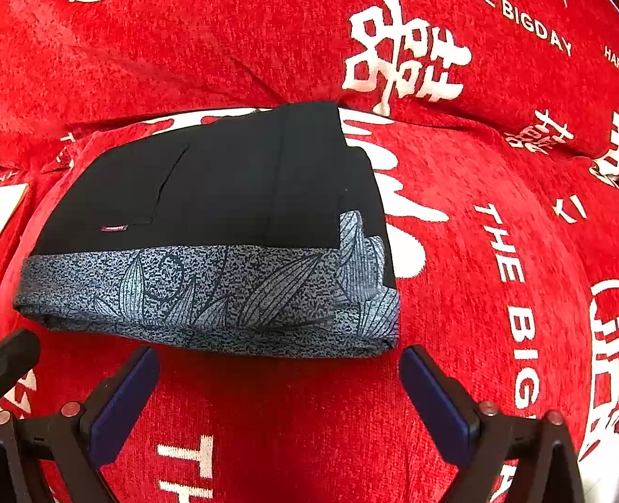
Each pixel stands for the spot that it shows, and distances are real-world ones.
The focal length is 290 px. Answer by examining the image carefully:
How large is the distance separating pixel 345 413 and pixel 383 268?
0.094 meters

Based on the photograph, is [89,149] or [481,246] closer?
[481,246]

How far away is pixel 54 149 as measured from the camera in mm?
339

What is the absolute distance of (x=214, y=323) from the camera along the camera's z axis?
0.446 ft

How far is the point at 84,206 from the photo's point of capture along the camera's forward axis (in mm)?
178

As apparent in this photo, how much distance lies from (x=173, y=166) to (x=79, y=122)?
0.317 meters

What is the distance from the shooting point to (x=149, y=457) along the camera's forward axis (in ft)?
0.435

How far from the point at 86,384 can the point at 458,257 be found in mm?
326

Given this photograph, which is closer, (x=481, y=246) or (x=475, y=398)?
(x=475, y=398)

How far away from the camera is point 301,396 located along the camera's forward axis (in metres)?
0.164

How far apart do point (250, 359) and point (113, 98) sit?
41.0 cm

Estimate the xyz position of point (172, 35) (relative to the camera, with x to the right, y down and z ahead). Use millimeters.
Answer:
(-163, -283, 254)

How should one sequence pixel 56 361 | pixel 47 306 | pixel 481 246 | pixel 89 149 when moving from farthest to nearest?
pixel 89 149
pixel 481 246
pixel 56 361
pixel 47 306

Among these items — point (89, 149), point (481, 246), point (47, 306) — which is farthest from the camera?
point (89, 149)

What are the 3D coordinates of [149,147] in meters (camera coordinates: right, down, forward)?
(-0.145, -0.099, 0.220)

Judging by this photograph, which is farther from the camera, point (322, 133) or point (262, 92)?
point (262, 92)

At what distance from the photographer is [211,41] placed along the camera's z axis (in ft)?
0.888

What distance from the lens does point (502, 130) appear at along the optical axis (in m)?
0.384

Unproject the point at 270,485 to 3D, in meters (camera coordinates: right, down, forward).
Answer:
(-0.020, 0.145, 0.132)

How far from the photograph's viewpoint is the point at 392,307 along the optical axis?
15.8 cm

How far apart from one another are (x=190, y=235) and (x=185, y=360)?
88mm

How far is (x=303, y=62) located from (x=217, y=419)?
15.32 inches

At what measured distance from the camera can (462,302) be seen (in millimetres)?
202
